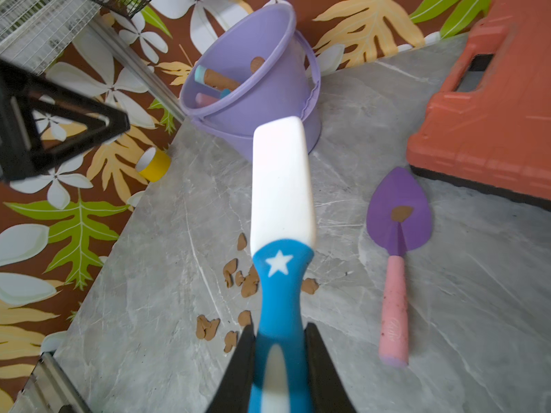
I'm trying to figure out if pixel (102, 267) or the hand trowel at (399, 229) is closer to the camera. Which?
The hand trowel at (399, 229)
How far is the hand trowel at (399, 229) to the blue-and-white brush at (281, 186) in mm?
About 223 mm
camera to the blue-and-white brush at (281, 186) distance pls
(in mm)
About 125 mm
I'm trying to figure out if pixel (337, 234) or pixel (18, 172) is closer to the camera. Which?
Pixel (18, 172)
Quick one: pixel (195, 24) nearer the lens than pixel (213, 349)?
Nope
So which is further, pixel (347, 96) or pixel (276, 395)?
Pixel (347, 96)
